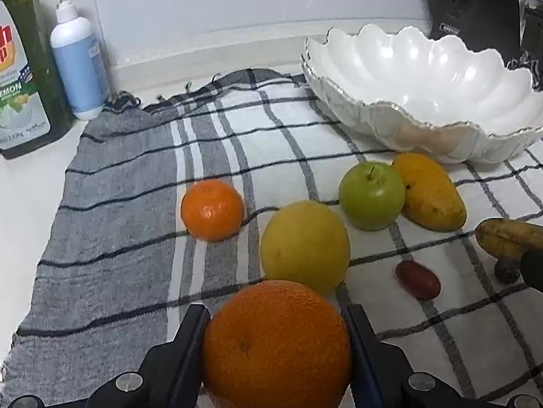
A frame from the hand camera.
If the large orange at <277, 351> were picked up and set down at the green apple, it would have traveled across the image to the right.
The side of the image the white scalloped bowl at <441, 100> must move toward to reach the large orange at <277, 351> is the left.
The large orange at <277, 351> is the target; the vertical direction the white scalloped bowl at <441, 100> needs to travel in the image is down.
